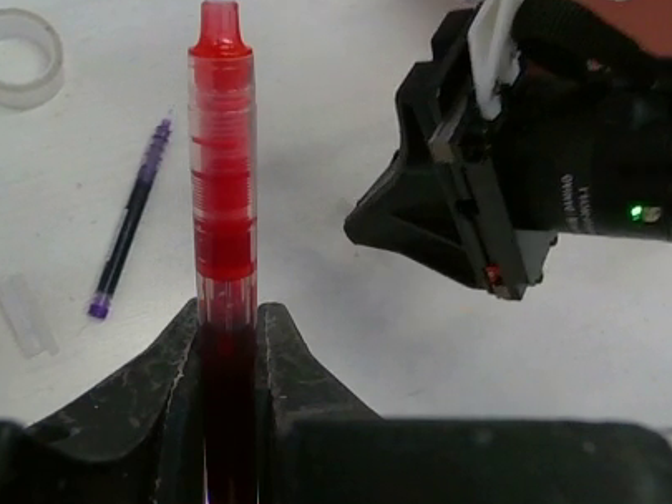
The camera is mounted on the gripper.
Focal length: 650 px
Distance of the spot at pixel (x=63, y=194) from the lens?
32.8cm
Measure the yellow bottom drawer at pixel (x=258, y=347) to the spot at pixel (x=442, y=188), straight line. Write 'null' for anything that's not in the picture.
null
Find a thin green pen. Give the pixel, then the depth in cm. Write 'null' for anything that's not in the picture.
null
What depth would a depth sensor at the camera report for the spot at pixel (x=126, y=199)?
33.9cm
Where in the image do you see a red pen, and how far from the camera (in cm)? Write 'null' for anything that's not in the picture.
(x=221, y=171), 9.4cm
